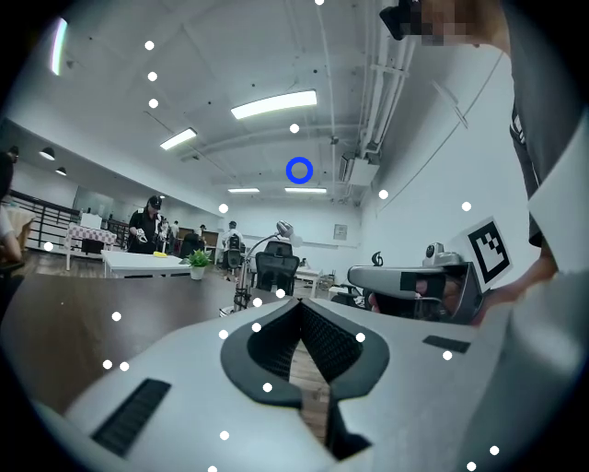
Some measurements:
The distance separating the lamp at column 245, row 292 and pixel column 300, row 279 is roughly 3.86 metres.
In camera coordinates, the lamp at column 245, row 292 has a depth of 0.49 metres.
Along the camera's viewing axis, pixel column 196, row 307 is 0.50 metres out.
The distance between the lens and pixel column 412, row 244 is 1.42 metres.
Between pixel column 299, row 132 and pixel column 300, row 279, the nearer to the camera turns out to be pixel column 299, row 132.
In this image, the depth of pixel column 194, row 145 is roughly 2.94 metres.
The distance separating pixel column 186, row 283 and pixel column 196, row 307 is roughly 0.35 metres.
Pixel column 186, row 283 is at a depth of 0.73 metres.
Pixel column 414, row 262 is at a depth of 1.32 metres.
